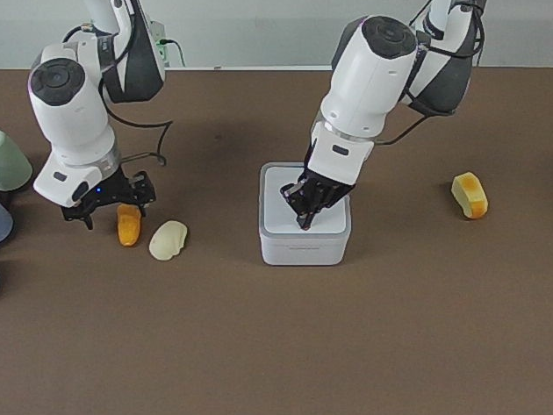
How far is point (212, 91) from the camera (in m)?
1.204
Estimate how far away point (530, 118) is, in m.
1.164
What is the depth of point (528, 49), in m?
2.069
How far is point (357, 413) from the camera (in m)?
0.812
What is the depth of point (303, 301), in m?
0.916
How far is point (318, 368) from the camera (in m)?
0.852
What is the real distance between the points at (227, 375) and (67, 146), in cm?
42.2
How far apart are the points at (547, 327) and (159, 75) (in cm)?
74.6
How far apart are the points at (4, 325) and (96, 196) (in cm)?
27.2
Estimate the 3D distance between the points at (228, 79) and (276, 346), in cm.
61.8
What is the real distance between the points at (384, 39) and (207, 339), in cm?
55.1
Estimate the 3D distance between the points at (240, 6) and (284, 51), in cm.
26.2
